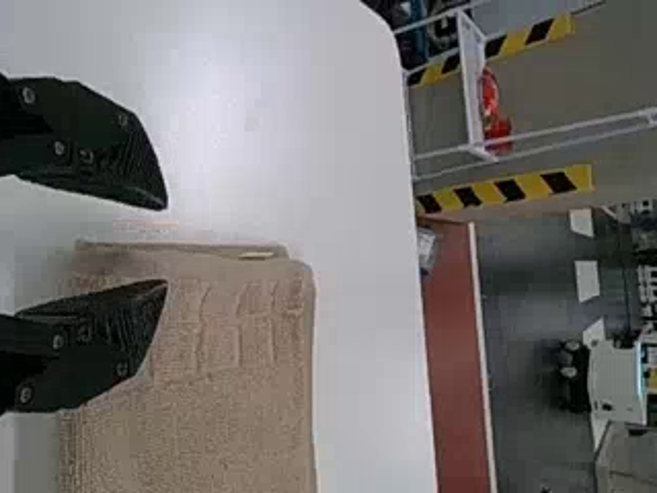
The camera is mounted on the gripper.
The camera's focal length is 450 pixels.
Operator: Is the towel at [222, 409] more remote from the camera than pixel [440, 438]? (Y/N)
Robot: N
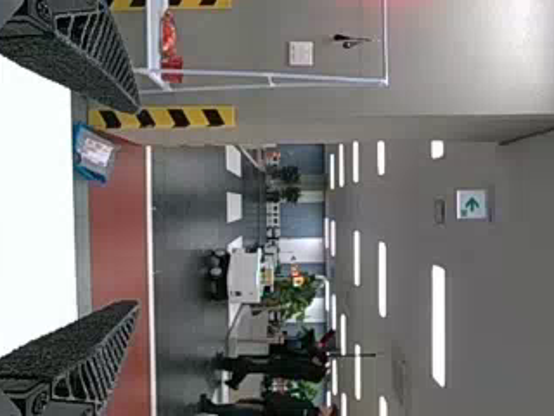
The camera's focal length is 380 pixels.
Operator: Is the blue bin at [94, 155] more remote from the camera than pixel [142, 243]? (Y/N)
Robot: N
